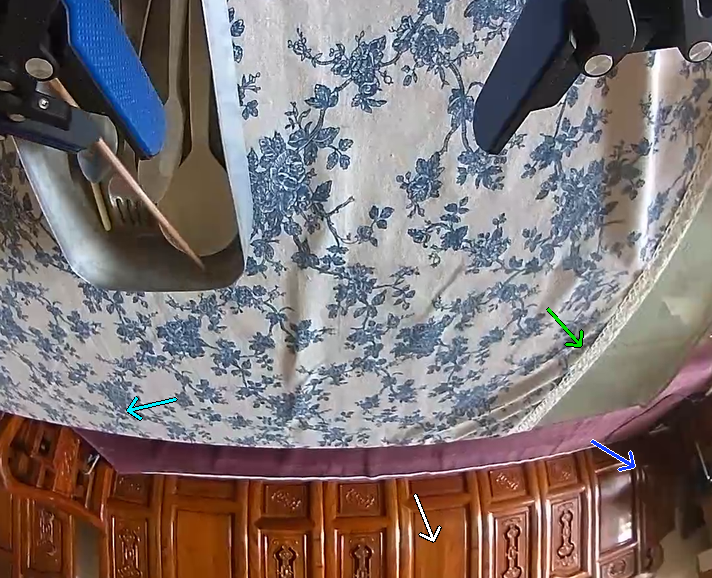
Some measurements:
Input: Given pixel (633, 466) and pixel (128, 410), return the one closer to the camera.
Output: Pixel (128, 410).
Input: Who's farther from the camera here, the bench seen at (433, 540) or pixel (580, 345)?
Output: The bench seen at (433, 540).
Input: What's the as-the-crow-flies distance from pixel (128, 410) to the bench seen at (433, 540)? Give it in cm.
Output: 100.5 centimeters.
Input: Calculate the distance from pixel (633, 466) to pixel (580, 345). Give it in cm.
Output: 129.5 centimeters.
